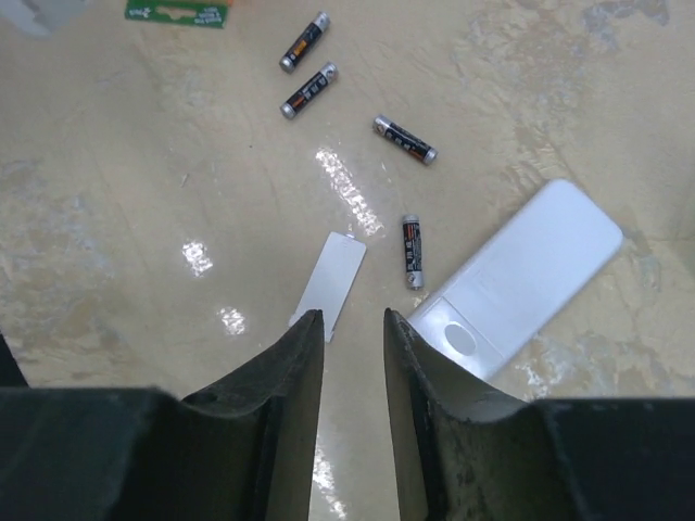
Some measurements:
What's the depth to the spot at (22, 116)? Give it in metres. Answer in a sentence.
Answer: The distance from the camera to the spot at (22, 116) is 0.274 meters.
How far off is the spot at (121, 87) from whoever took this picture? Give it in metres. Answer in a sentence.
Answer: The camera sees the spot at (121, 87) at a depth of 0.274 meters.
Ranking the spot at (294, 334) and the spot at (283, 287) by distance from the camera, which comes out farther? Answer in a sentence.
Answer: Of the pair the spot at (294, 334) and the spot at (283, 287), the one farther out is the spot at (283, 287).
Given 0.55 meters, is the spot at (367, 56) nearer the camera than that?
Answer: yes
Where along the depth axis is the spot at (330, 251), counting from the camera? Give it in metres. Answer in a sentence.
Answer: From the viewpoint of this photo, the spot at (330, 251) is 0.254 meters away.
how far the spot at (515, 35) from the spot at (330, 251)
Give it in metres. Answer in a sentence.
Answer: The distance from the spot at (515, 35) to the spot at (330, 251) is 0.182 meters.
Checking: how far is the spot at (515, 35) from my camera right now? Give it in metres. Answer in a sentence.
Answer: The estimated depth of the spot at (515, 35) from the camera is 0.269 meters.
